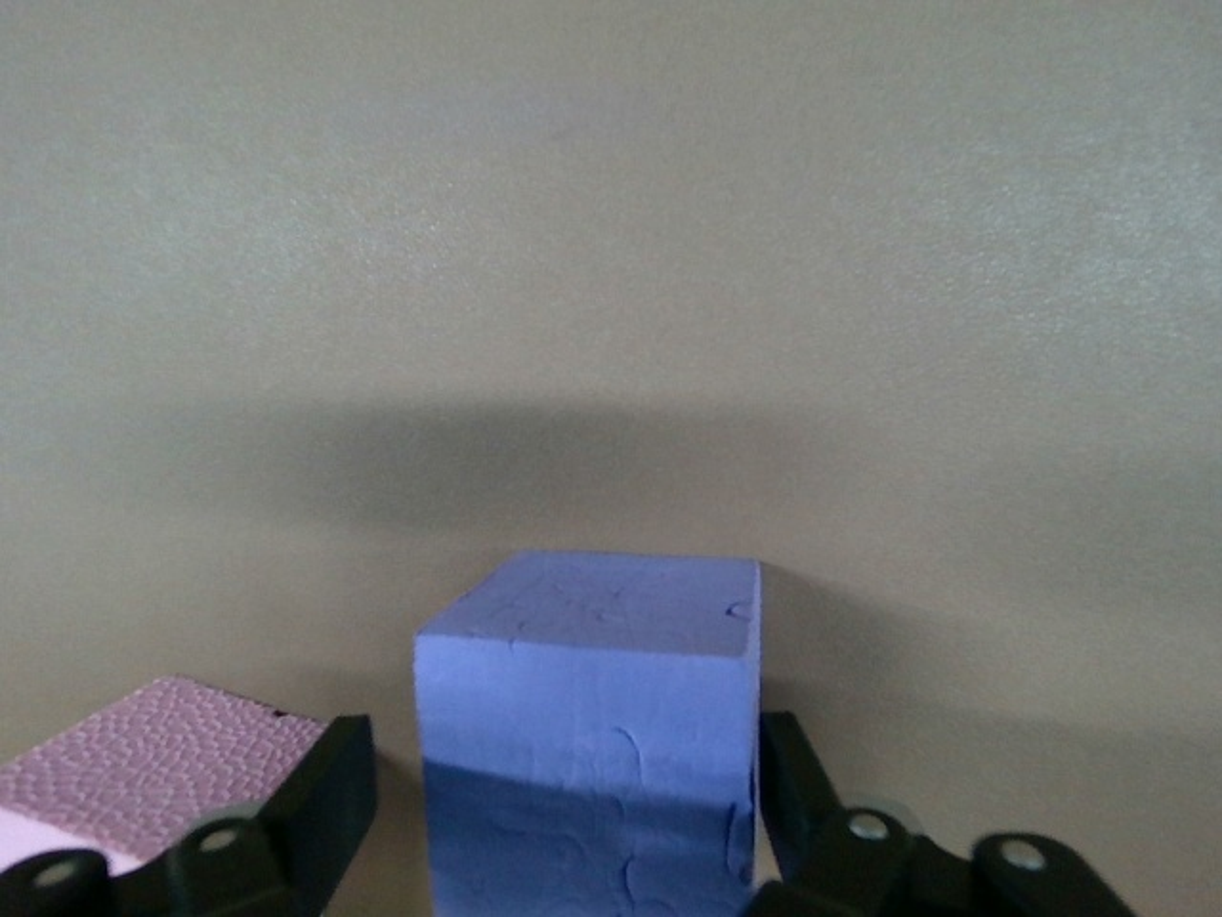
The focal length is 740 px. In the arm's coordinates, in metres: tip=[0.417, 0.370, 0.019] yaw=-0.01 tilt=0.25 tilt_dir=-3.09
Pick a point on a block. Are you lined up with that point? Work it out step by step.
Block: at (585, 728)
Going straight down, the gripper lands at: (566, 730)
Gap right in the picture ≈ 0.015 m
Gap up in the picture ≈ 0.019 m
Picture right, in the arm's axes = (cos(yaw), sin(yaw)) = (cos(-0.01), sin(-0.01)) = (1.000, -0.010)
Picture up, in the arm's axes = (-sin(yaw), cos(yaw)) = (0.010, 1.000)
Move = gap right · picture right + gap up · picture up = 0.015 · (1.000, -0.010) + 0.019 · (0.010, 1.000) = (0.015, 0.019) m
Target = tip + move = (0.417, 0.370) + (0.015, 0.019) = (0.432, 0.389) m
Distance to move = √(0.015² + 0.019²) = 0.024 m
Lined up (within 0.02 m)? 0.024 ≥ 0.02, so no
